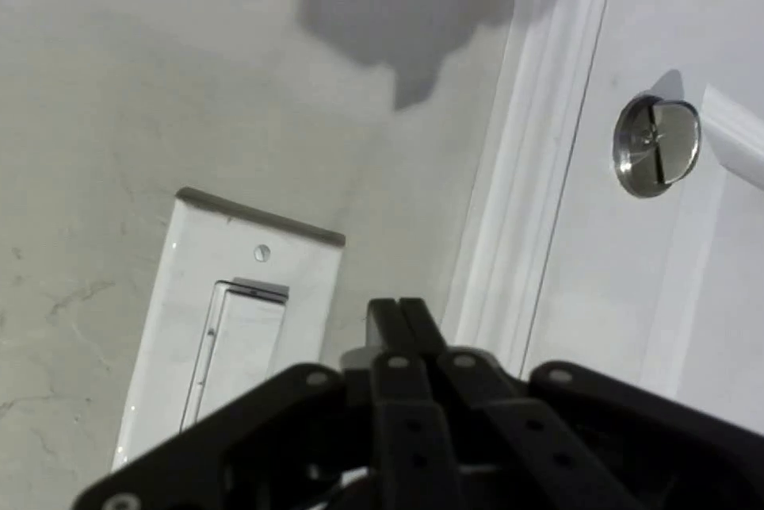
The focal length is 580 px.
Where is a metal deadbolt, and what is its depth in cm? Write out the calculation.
Position in the image: (655, 147)
Endpoints: (646, 197), (664, 98)
Apparent size = √((664 - 646)² + (197 - 98)²) = 101 px
Physical size ≈ 6.2 cm
Depth = focal length · physical size / apparent size = 580 · 6.2 / 101 = 35.6 cm
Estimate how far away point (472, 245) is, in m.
0.30
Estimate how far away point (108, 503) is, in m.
0.09
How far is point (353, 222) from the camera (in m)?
0.27
